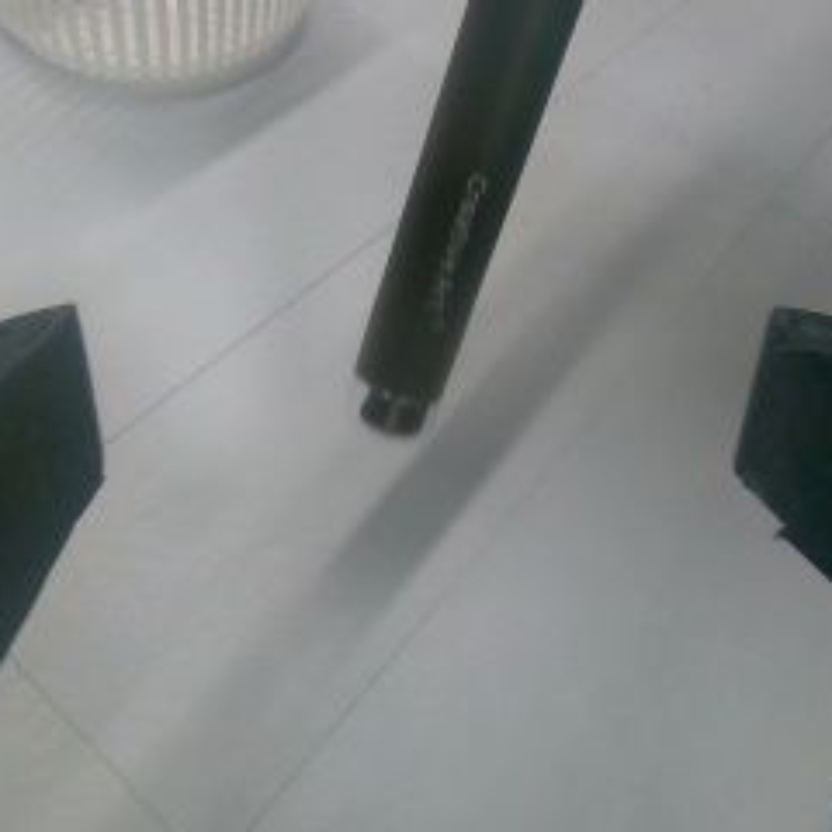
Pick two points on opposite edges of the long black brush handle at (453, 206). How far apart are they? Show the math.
Actual span ≈ 1.8 cm
Edge pixels: (410, 191), (502, 224)
Span in the image = √((502 - 410)² + (224 - 191)²) = 98 px
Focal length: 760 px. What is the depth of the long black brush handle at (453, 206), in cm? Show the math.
Depth = focal length · actual span / span in the image = 760 · 1.8 / 98 = 14.0 cm
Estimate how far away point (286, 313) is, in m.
0.231
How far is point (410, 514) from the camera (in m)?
0.207
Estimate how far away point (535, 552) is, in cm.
20.8
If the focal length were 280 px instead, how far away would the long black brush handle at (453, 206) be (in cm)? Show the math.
Depth = focal length · actual span / span in the image = 280 · 1.8 / 98 = 5.1 cm
